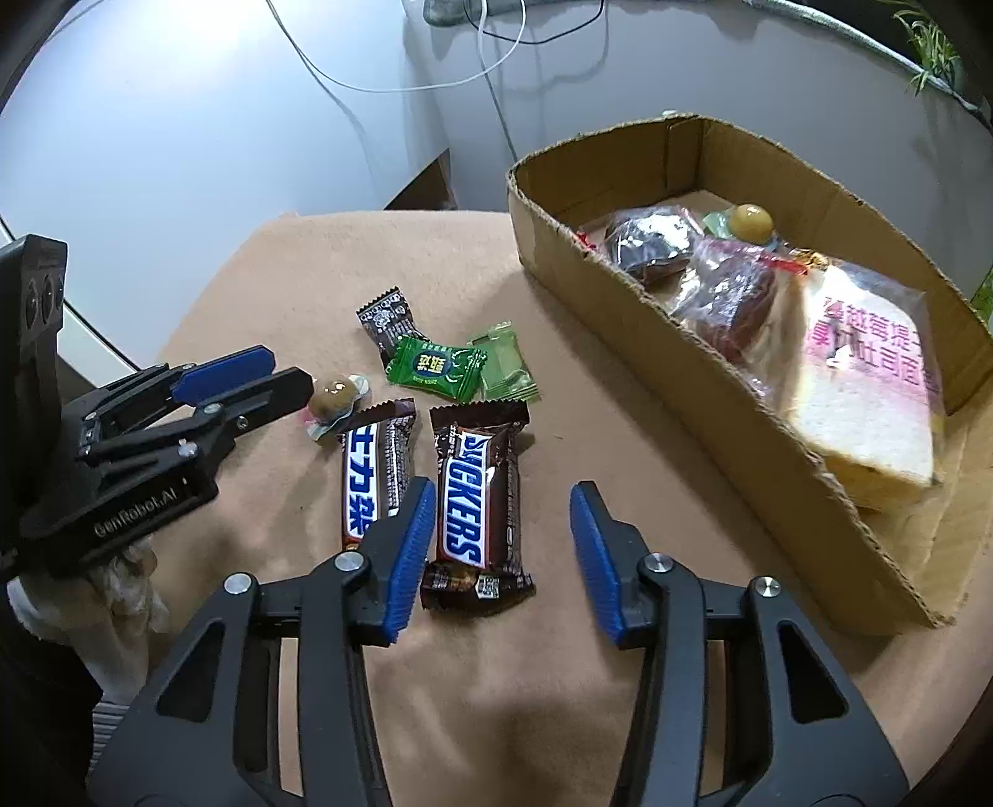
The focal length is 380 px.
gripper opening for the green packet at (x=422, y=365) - 2.3 centimetres
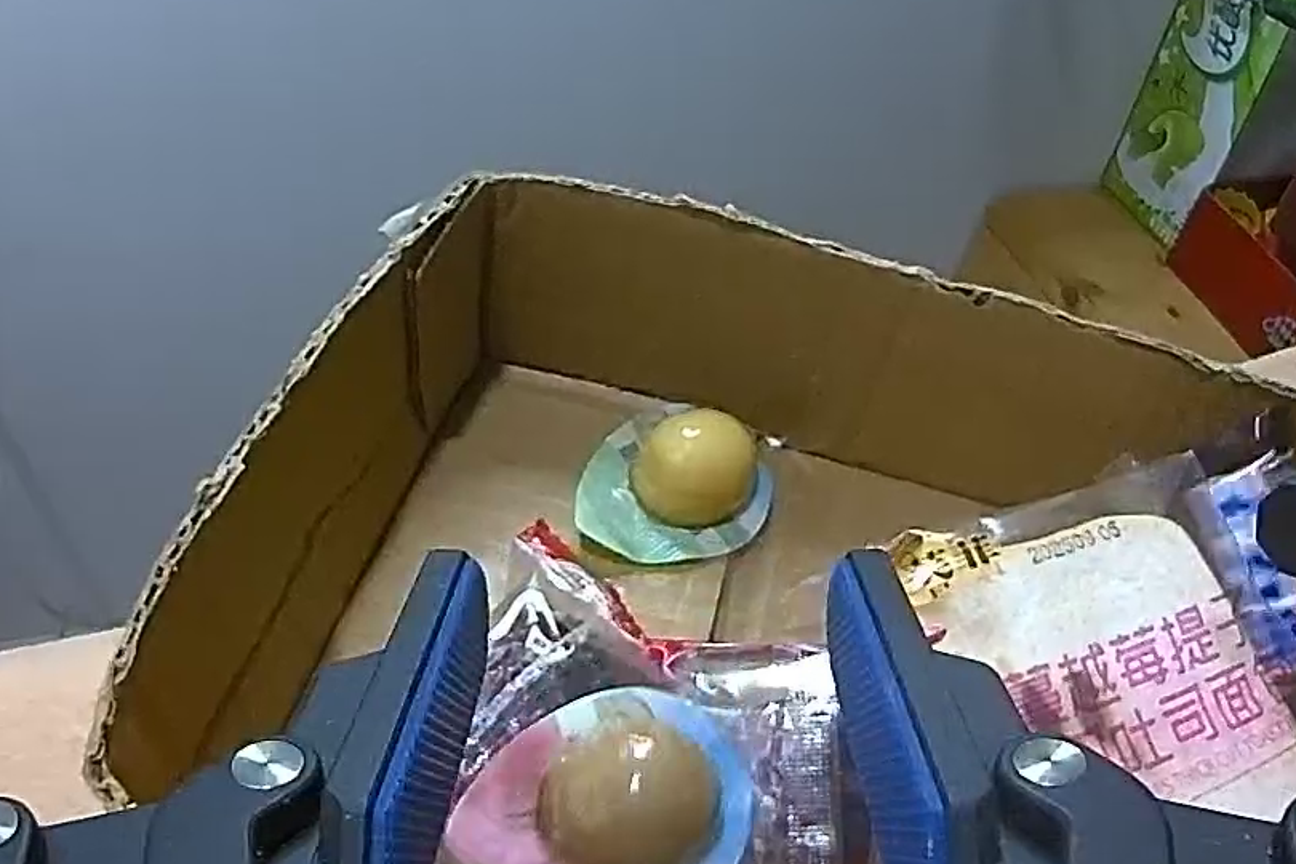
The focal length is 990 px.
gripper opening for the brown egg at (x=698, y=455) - 2.8 centimetres
